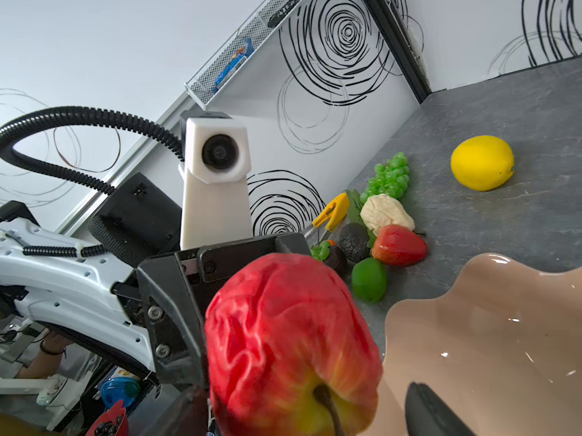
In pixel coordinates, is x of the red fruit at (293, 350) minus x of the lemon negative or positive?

negative

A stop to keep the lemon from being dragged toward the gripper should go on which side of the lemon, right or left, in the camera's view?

left

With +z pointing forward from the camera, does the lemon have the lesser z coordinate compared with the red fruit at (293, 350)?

no

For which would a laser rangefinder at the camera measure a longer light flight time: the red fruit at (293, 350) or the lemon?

the lemon

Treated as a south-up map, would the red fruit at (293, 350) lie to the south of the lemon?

no

